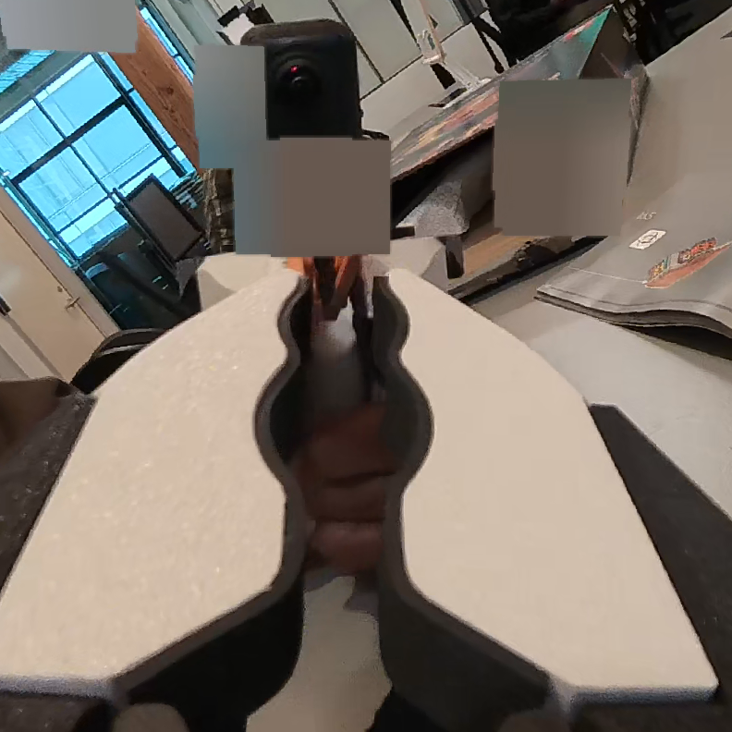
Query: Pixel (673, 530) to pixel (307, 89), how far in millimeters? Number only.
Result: 234
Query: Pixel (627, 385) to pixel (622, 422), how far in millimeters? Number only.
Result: 223
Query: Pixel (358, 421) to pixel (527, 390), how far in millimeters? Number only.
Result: 144
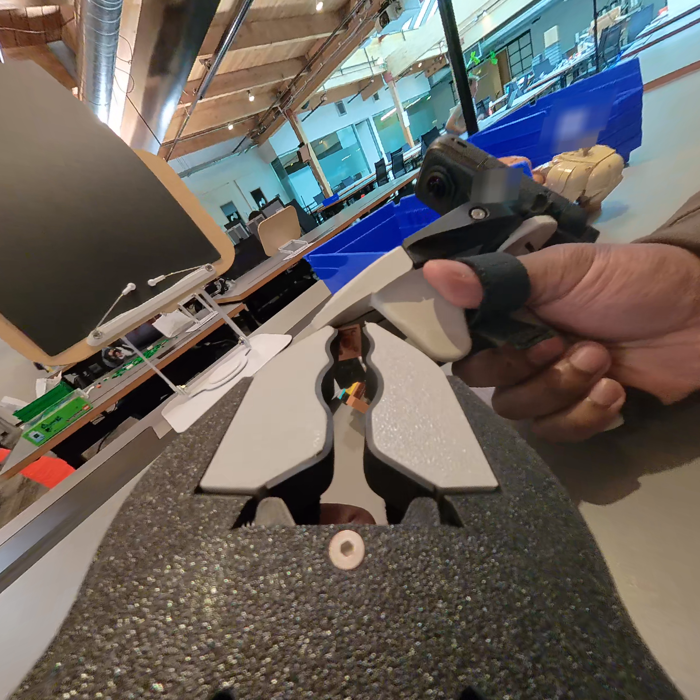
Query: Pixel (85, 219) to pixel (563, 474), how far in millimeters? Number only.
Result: 647
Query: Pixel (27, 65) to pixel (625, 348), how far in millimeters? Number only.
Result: 859
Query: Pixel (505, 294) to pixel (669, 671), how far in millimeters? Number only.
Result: 142
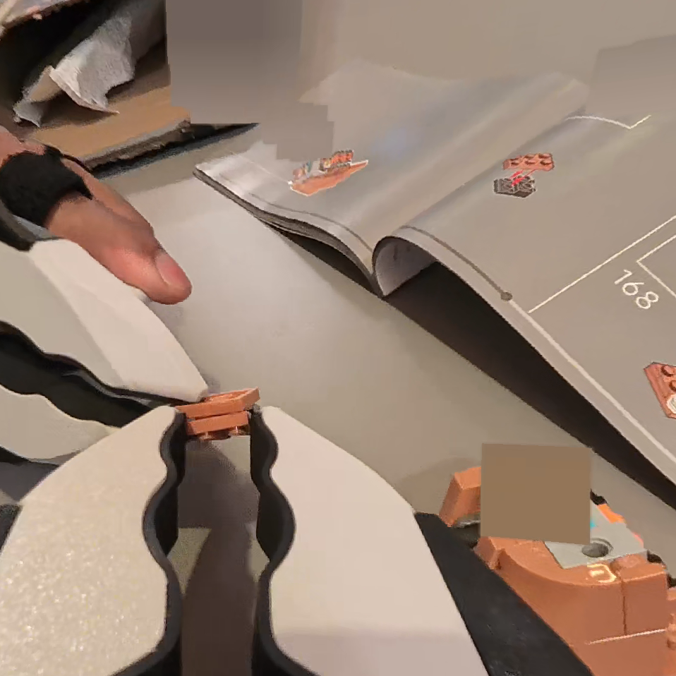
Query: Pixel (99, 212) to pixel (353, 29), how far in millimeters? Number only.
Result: 357
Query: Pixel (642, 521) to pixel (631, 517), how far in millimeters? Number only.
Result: 3
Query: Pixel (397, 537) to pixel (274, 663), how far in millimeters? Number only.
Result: 32
